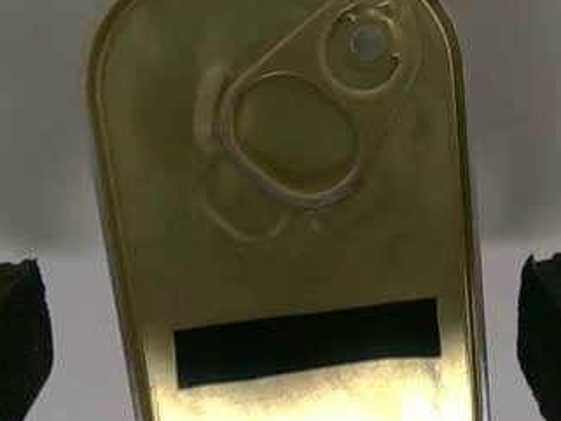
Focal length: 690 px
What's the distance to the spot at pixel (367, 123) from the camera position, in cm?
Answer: 10.4 centimeters
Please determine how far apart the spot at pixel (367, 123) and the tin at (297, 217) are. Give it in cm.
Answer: 1.8 centimeters
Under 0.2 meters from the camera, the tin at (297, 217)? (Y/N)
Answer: Y
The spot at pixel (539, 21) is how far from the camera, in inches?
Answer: 5.7 inches
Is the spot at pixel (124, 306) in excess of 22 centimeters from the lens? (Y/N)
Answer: N
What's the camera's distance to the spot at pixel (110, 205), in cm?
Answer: 11.0 centimeters
